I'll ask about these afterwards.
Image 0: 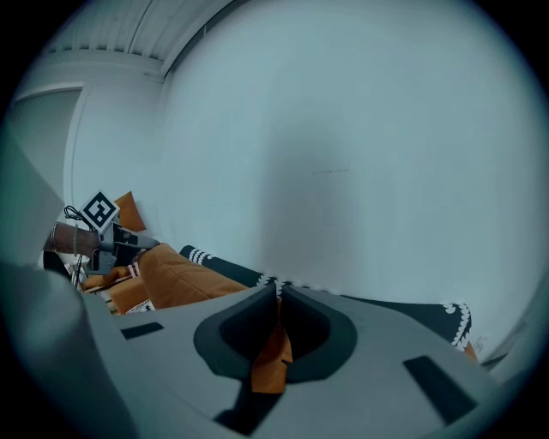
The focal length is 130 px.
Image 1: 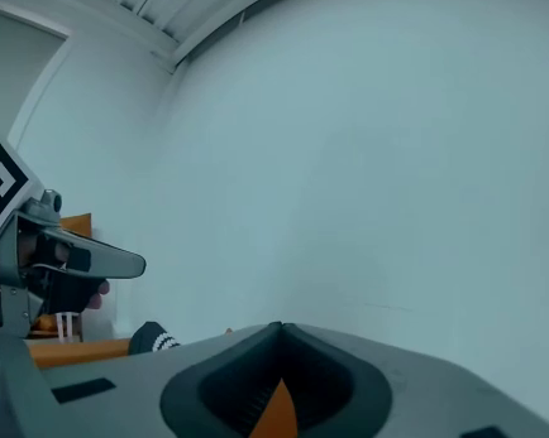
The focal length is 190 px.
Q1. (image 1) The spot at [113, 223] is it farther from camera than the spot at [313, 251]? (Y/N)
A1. Y.

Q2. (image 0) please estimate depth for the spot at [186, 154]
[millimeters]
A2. 701 millimetres.

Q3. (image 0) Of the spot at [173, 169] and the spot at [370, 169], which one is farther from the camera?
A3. The spot at [173, 169].

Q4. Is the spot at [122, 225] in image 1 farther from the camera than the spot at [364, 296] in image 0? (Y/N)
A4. Y.

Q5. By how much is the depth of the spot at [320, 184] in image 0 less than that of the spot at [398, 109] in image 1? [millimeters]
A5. 66 millimetres.

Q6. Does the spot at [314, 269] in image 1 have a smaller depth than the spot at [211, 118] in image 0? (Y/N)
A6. Y.

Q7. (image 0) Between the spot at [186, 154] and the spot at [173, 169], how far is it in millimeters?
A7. 270 millimetres.

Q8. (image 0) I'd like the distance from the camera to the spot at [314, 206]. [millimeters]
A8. 369 millimetres.

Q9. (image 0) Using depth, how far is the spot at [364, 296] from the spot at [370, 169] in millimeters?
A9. 377 millimetres.

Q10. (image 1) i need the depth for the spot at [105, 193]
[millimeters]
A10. 1201 millimetres.

